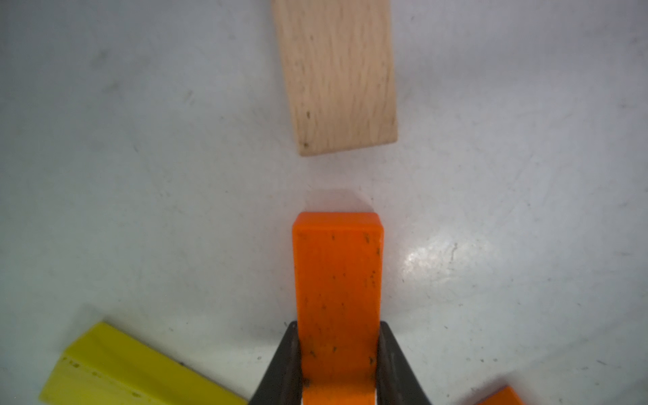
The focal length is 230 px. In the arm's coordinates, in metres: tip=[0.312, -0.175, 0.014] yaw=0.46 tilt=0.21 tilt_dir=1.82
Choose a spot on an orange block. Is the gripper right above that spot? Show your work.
Orange block: pixel (338, 280)
Where the gripper would land: (335, 332)
Offset right in the picture ≈ 0.001 m
Offset up in the picture ≈ 0.031 m
Picture right, in the arm's axes = (cos(yaw), sin(yaw)) = (cos(0.46), sin(0.46)) = (0.896, 0.444)
Picture up, in the arm's axes = (-sin(yaw), cos(yaw)) = (-0.444, 0.896)
Move = offset right × picture right + offset up × picture up = 0.001 × (0.896, 0.444) + 0.031 × (-0.444, 0.896) = (-0.013, 0.028) m
New position = tip + move = (0.312, -0.175) + (-0.013, 0.028) = (0.299, -0.147) m
Distance to move = √((-0.013)² + 0.028²) = 0.031 m
Lined up (within 0.02 m)? 0.031 ≥ 0.02, so no
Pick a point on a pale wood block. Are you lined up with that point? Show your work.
Pale wood block: pixel (338, 76)
Where the gripper would land: (335, 332)
Offset right in the picture ≈ 0.001 m
Offset up in the picture ≈ 0.087 m
Picture right, in the arm's axes = (cos(yaw), sin(yaw)) = (cos(0.46), sin(0.46)) = (0.896, 0.444)
Picture up, in the arm's axes = (-sin(yaw), cos(yaw)) = (-0.444, 0.896)
Move = offset right × picture right + offset up × picture up = 0.001 × (0.896, 0.444) + 0.087 × (-0.444, 0.896) = (-0.038, 0.078) m
New position = tip + move = (0.312, -0.175) + (-0.038, 0.078) = (0.274, -0.097) m
Distance to move = √((-0.038)² + 0.078²) = 0.087 m
Lined up (within 0.02 m)? 0.087 ≥ 0.02, so no
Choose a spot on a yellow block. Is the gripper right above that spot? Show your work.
Yellow block: pixel (122, 372)
Where the gripper would land: (335, 332)
Offset right in the picture ≈ -0.082 m
Offset up in the picture ≈ -0.007 m
Picture right, in the arm's axes = (cos(yaw), sin(yaw)) = (cos(0.46), sin(0.46)) = (0.896, 0.444)
Picture up, in the arm's axes = (-sin(yaw), cos(yaw)) = (-0.444, 0.896)
Move = offset right × picture right + offset up × picture up = -0.082 × (0.896, 0.444) + (-0.007) × (-0.444, 0.896) = (-0.070, -0.043) m
New position = tip + move = (0.312, -0.175) + (-0.070, -0.043) = (0.242, -0.218) m
Distance to move = √((-0.070)² + (-0.043)²) = 0.082 m
Lined up (within 0.02 m)? 0.082 ≥ 0.02, so no
